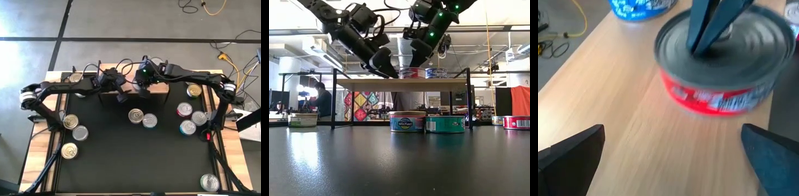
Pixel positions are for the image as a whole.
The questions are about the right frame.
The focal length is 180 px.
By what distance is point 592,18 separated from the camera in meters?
2.25

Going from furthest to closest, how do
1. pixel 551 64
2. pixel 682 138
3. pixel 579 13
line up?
pixel 579 13 > pixel 551 64 > pixel 682 138

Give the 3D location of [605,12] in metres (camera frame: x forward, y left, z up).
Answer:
(2.260, 0.799, 1.082)

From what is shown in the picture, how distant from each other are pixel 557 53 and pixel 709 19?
89.87 inches

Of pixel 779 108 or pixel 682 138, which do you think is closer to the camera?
pixel 682 138

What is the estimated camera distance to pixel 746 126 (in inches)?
4.15

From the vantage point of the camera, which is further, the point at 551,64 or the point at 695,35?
the point at 551,64

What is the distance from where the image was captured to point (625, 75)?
160mm

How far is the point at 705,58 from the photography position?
11.9 centimetres

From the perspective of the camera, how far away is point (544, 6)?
106.92 inches

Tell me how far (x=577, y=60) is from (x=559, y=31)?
8.322 ft

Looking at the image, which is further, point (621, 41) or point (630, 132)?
point (621, 41)

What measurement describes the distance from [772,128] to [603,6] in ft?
8.70

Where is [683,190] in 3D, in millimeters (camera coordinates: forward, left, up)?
(104, -9, -53)

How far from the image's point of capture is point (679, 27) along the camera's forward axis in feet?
0.44

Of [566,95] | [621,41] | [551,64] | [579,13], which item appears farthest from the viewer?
[579,13]

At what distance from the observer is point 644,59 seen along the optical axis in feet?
0.55

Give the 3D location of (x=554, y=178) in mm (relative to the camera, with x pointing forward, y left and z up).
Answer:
(60, 40, -28)

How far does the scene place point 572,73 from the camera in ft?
0.57

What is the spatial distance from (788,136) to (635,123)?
0.22m

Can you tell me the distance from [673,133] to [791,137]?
204 mm

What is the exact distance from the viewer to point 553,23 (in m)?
2.35

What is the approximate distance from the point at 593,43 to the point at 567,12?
9.317 feet
